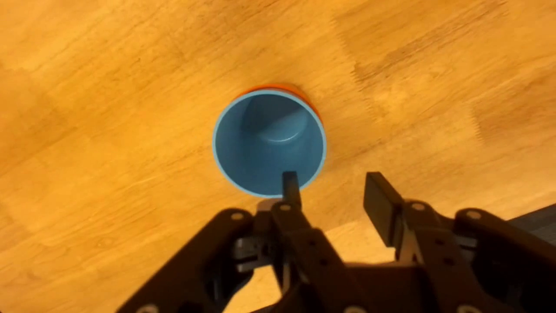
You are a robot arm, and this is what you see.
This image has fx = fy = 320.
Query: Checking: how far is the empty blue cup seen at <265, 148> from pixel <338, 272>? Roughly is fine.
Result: 22 cm.
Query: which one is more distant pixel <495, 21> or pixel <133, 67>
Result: Pixel <133, 67>.
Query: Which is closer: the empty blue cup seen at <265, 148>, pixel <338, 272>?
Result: Pixel <338, 272>.
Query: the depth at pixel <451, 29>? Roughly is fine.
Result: 26 cm.
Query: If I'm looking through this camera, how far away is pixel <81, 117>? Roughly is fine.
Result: 32 cm.
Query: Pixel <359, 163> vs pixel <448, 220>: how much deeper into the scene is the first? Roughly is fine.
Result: 19 cm.
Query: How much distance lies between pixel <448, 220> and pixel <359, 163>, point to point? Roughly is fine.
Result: 19 cm.
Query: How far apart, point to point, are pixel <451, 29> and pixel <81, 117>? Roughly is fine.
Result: 35 cm.
